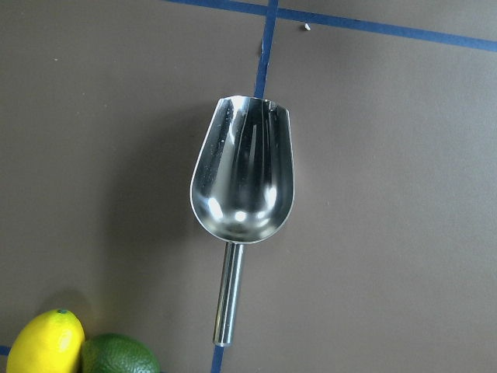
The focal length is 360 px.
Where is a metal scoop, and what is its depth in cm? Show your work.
Location: (242, 182)
Edges: (199, 221), (284, 221)
Size in the image = 284 - 199 = 85 px
Real size ≈ 8.1 cm
Depth = focal length * real size / size in the image = 360 * 8.1 / 85 = 34.3 cm
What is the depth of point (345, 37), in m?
0.375
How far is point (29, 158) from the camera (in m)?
0.381
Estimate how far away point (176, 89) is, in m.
0.378
